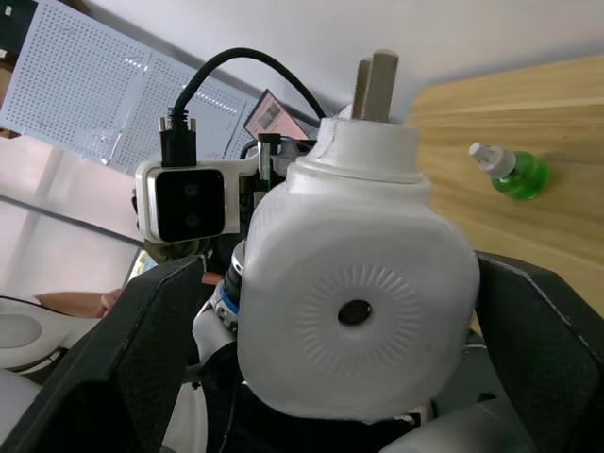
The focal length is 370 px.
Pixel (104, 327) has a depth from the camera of 6.5 cm.
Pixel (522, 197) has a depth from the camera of 35.3 cm.
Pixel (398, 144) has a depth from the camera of 7.9 cm.
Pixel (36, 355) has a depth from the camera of 29.0 cm.
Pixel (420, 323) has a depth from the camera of 8.4 cm.
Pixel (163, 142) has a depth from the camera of 19.0 cm.
